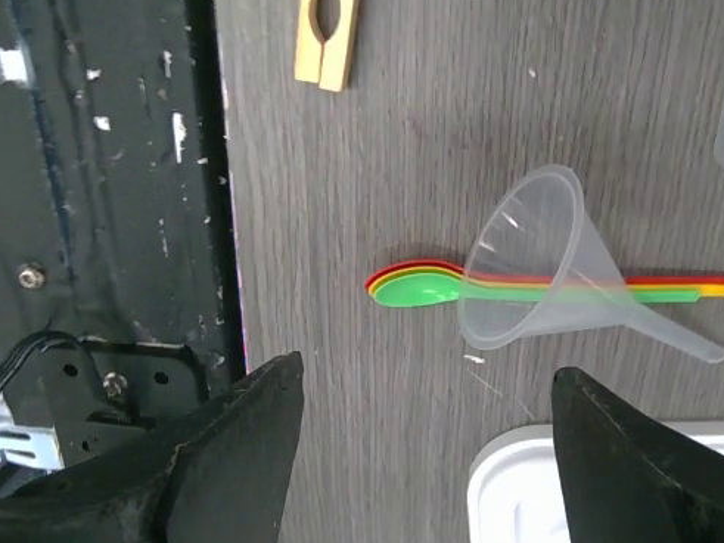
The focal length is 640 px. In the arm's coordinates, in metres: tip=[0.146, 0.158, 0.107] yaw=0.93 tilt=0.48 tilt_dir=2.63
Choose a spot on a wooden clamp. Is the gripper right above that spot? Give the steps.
Wooden clamp: pixel (316, 45)
Going straight down, the gripper lands at: (447, 242)
Offset right in the image ≈ -0.042 m
Offset up in the image ≈ 0.068 m
Image right, in the arm's axes = (cos(yaw), sin(yaw)) = (cos(0.93), sin(0.93)) = (0.598, 0.802)
Image up, in the arm's axes = (-sin(yaw), cos(yaw)) = (-0.802, 0.598)
Move = offset right × image right + offset up × image up = -0.042 × (0.598, 0.802) + 0.068 × (-0.802, 0.598) = (-0.080, 0.007) m
New position = tip + move = (0.146, 0.158) + (-0.080, 0.007) = (0.066, 0.165) m
Length of the move = √((-0.080)² + 0.007²) = 0.080 m
Lined up (within 0.02 m)? 0.080 ≥ 0.02, so no
